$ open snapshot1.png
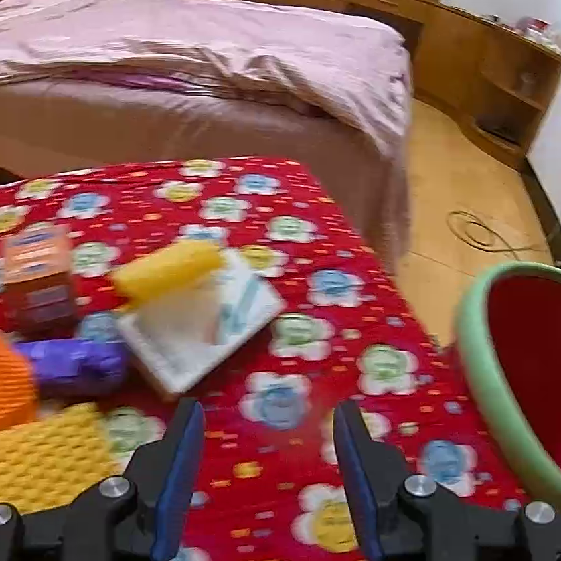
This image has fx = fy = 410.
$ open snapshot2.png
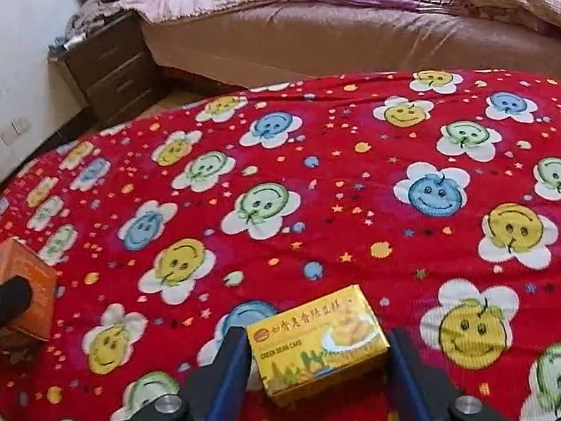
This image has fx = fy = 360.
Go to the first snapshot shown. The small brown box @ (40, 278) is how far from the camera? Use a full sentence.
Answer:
The camera sees the small brown box @ (40, 278) at a depth of 205 millimeters.
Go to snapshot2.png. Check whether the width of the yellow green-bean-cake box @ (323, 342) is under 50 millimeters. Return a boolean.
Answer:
True
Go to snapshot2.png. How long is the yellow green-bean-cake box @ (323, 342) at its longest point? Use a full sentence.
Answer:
The longest side of the yellow green-bean-cake box @ (323, 342) is approximately 42 millimeters.
